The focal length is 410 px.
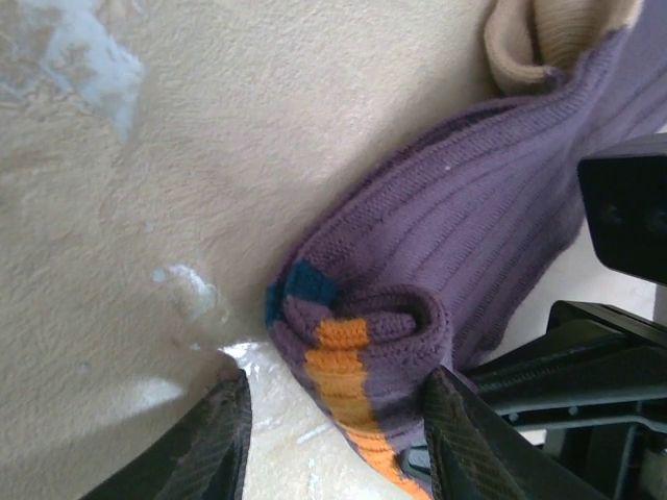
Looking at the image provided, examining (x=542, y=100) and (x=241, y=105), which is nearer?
(x=241, y=105)

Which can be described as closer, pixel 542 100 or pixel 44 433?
pixel 44 433

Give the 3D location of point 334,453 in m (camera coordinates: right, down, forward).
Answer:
(0.001, 0.064, 0.125)

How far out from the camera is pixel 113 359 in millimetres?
77

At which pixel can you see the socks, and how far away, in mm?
(417, 302), 90 mm

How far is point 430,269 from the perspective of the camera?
11.5 centimetres

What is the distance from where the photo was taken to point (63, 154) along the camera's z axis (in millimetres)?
64

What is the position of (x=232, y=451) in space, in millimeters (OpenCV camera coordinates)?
(-19, 40, 79)

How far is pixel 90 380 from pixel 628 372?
0.439 ft

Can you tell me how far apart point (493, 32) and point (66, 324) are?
4.95 inches

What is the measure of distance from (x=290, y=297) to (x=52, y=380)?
4.6 centimetres

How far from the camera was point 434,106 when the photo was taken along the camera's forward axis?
110 mm

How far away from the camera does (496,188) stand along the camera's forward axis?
120 mm

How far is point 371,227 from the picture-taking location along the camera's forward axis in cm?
9.7

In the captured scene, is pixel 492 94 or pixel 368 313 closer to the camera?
pixel 368 313

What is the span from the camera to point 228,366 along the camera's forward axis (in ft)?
0.306

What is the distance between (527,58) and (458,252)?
0.210 ft

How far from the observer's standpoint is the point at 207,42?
7.2 centimetres
